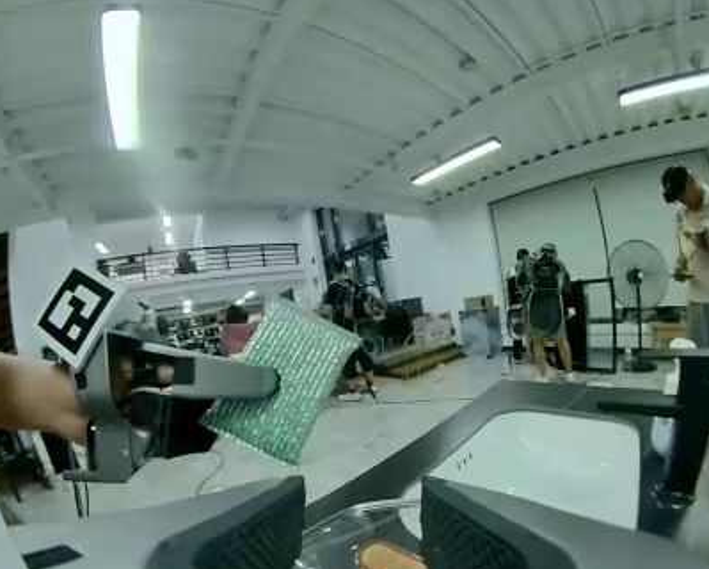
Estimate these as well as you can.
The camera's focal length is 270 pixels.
* **viewer distance to the spot at (272, 352):** 20.7cm
* **viewer distance to the spot at (599, 406):** 40.4cm
* **further back: the spot at (356, 96) or the spot at (596, 331):** The spot at (596, 331)
